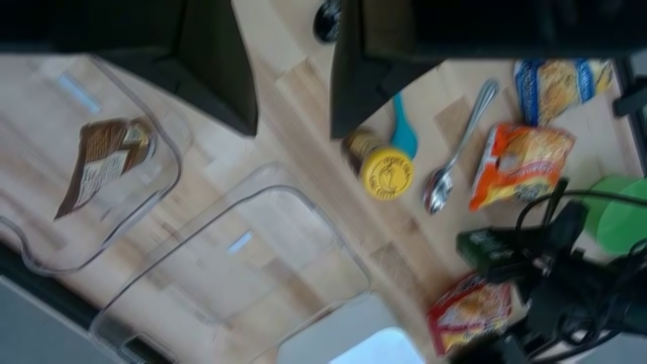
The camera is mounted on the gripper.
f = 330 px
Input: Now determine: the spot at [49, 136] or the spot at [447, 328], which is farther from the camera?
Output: The spot at [447, 328].
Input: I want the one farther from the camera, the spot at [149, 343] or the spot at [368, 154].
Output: The spot at [149, 343].
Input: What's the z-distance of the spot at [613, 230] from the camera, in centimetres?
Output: 49.6 centimeters.
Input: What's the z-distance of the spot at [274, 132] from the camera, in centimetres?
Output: 38.2 centimeters.
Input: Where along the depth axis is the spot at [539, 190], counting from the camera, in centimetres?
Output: 41.4 centimeters.
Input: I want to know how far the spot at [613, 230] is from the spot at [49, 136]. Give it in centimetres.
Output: 75.9 centimeters.
